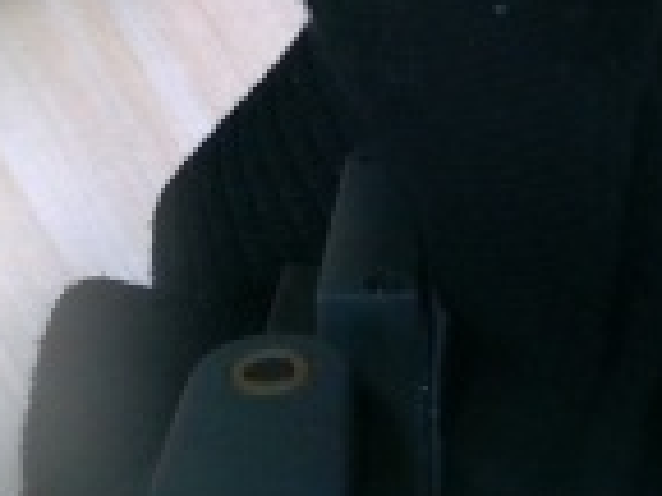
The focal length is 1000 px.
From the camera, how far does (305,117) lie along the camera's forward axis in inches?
4.21

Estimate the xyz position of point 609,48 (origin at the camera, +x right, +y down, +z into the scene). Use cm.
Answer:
(2.3, -1.7, 8.0)

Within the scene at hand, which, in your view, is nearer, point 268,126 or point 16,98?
point 268,126

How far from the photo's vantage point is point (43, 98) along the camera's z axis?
0.23 meters

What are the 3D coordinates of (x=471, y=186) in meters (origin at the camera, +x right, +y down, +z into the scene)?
(0.012, -0.005, 0.083)

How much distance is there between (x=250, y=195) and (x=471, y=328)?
3.6 cm

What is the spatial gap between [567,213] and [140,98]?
6.07 inches

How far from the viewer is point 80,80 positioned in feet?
0.74

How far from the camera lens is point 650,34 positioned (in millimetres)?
81

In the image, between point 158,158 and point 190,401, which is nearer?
point 190,401

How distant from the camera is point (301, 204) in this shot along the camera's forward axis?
10.5cm

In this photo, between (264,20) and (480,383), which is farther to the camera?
(264,20)

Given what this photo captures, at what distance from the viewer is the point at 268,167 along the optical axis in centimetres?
11.0

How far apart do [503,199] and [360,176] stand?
16mm

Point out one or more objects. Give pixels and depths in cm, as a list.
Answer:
- black sock (553, 39): 8.0 cm

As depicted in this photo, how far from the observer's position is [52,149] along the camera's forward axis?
22.8 centimetres

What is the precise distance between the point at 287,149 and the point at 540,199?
0.04 meters

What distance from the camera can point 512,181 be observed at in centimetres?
8.2
